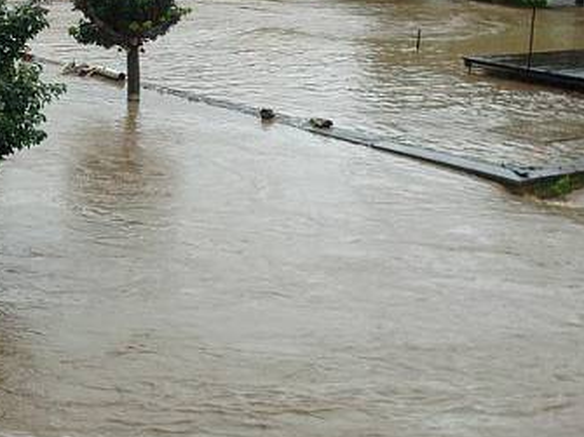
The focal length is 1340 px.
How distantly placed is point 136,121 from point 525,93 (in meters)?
8.31

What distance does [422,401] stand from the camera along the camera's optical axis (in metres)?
10.4

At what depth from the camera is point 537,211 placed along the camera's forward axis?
16.6 meters

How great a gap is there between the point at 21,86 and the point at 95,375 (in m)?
3.65

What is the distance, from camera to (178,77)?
2549 centimetres

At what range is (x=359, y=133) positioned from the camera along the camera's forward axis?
20293 mm

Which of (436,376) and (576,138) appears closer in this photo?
(436,376)

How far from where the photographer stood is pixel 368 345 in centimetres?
1154

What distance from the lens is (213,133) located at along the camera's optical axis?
20.0 m

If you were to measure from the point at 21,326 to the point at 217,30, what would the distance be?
22.4m

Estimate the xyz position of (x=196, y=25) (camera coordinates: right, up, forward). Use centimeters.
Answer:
(-245, 494, 3402)

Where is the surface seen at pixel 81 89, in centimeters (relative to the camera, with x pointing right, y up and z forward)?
(-367, 224, 2319)

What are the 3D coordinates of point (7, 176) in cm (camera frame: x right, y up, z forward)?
(-354, 52, 1664)

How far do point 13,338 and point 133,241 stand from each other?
3.11 meters

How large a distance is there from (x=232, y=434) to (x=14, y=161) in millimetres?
8815

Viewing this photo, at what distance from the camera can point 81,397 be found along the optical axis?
33.1 feet

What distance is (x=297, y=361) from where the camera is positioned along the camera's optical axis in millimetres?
11054

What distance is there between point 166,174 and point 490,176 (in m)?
4.27

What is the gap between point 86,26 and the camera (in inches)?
827

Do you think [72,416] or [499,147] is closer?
[72,416]
